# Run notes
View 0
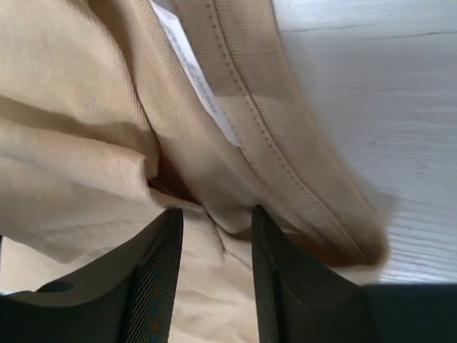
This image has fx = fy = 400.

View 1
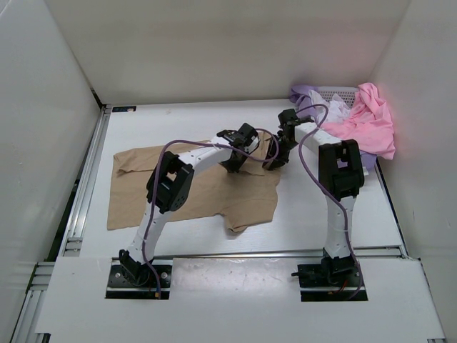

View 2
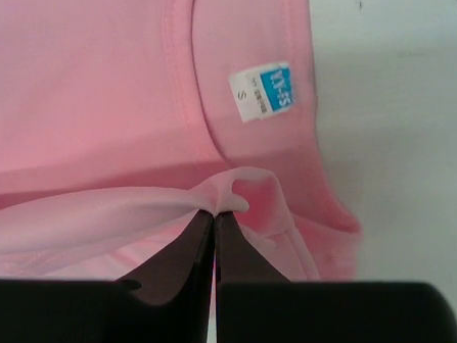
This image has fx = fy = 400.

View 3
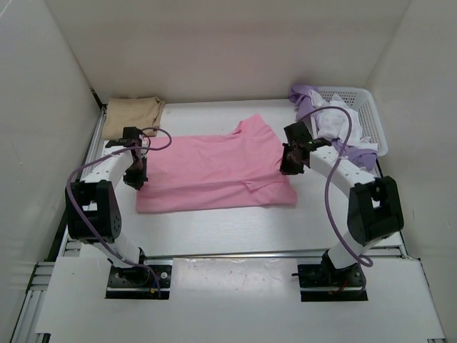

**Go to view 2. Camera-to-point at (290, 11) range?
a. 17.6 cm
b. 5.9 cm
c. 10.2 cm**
a.

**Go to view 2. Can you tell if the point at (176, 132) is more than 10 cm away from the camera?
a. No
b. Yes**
b.

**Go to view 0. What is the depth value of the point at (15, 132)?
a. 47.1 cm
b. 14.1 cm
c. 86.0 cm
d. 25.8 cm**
b.

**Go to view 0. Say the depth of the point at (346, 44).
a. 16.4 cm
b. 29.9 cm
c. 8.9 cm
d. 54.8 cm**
c.

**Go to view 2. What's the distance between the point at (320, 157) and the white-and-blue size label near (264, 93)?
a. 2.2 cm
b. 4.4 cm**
b.

